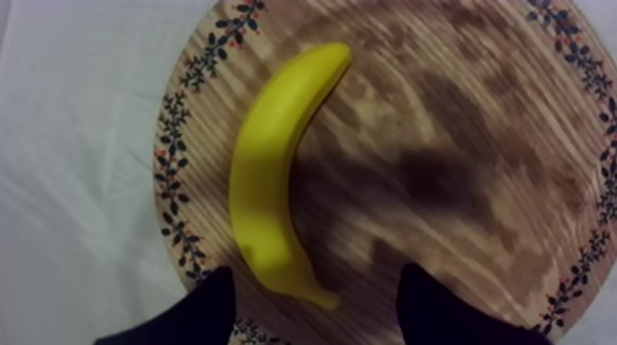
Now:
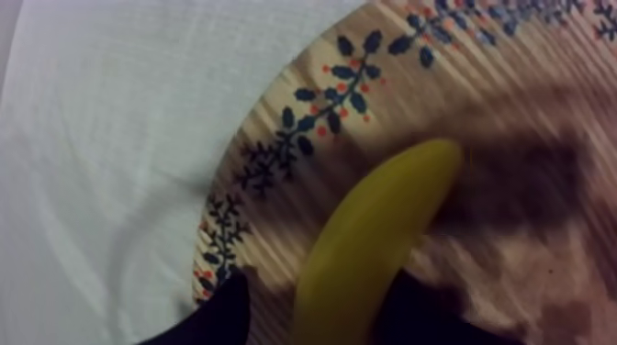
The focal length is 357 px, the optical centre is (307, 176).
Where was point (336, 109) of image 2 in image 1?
[239, 30]
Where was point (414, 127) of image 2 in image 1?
[287, 34]
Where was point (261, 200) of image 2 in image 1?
[197, 92]
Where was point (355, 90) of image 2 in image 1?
[250, 17]
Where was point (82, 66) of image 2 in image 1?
[72, 28]
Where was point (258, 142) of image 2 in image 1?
[194, 56]
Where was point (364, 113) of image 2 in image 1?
[256, 30]
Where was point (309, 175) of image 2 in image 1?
[225, 72]
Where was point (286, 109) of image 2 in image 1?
[211, 34]
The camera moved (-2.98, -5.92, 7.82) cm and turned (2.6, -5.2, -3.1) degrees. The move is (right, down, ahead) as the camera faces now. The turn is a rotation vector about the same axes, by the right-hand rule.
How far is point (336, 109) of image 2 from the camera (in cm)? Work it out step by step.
Same point in image 1: (239, 30)
Lens distortion: too large to triangulate
Depth ~ 14.0 cm
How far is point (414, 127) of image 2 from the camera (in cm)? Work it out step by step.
Same point in image 1: (287, 34)
Lens distortion: too large to triangulate
Depth ~ 13.2 cm
